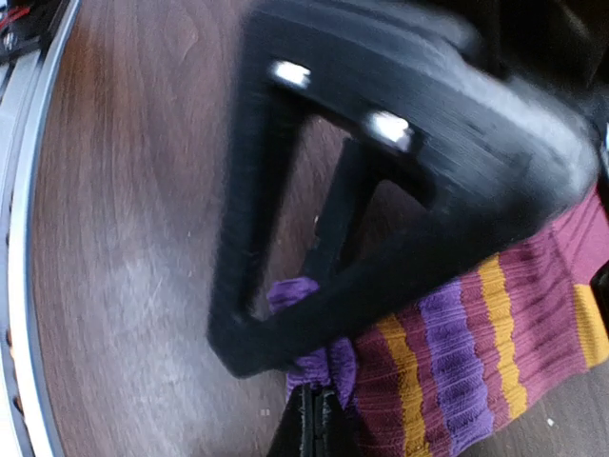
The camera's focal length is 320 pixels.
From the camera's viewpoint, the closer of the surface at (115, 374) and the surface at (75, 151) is the surface at (115, 374).
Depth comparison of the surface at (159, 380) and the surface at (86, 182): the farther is the surface at (86, 182).
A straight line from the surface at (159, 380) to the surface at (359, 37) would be 115 mm long.
